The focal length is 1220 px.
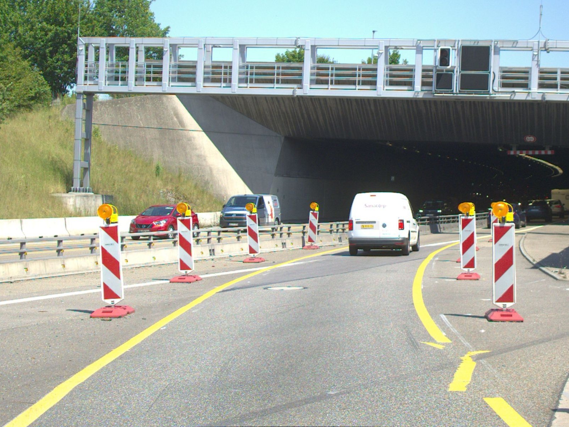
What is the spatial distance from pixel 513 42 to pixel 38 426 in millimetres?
50521

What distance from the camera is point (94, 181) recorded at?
64989 millimetres

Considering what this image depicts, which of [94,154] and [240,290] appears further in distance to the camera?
[94,154]

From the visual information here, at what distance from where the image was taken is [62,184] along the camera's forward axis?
59088 millimetres

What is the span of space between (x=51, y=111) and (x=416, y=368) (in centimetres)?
6394

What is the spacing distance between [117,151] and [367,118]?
1742 centimetres

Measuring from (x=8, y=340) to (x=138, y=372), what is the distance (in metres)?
3.25

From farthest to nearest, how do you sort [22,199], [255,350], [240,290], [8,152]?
[8,152]
[22,199]
[240,290]
[255,350]

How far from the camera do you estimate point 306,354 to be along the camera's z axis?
12194mm

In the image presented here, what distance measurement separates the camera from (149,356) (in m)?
12.1

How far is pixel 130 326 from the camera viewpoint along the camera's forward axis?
1512 centimetres

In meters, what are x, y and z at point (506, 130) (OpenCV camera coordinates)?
(14.29, -5.32, 78.30)

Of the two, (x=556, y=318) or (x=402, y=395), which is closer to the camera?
(x=402, y=395)

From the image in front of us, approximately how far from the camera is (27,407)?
8.84 m

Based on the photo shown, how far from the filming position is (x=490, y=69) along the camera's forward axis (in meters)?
56.3

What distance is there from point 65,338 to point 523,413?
650 centimetres

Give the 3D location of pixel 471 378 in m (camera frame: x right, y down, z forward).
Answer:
(1.64, 1.43, 10.65)

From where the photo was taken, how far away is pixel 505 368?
37.5 feet

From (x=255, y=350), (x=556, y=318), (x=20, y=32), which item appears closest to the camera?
(x=255, y=350)

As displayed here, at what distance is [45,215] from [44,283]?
3290 cm

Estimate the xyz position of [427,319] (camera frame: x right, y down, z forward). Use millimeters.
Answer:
(1898, 1393, 16112)

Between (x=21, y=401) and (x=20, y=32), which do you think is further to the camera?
(x=20, y=32)

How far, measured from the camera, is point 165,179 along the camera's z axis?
7205 cm
